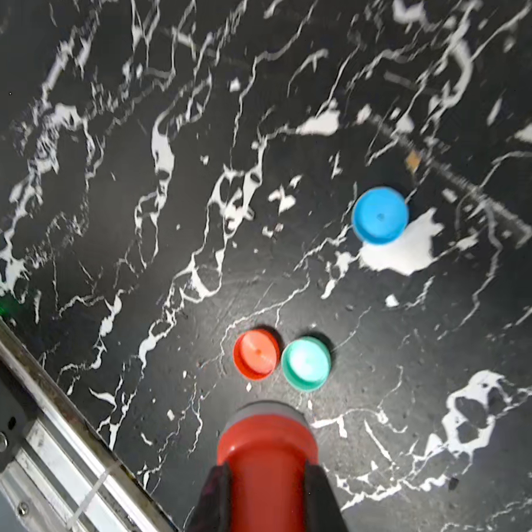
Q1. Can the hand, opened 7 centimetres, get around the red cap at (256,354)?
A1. yes

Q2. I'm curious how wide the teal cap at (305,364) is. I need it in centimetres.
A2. about 2.8 centimetres

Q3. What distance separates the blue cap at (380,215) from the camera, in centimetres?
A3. about 19.8 centimetres

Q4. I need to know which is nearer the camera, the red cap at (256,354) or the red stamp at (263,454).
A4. the red stamp

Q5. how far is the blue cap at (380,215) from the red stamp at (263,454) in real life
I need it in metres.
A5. about 0.138 metres

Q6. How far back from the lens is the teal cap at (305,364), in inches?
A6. about 8.5 inches

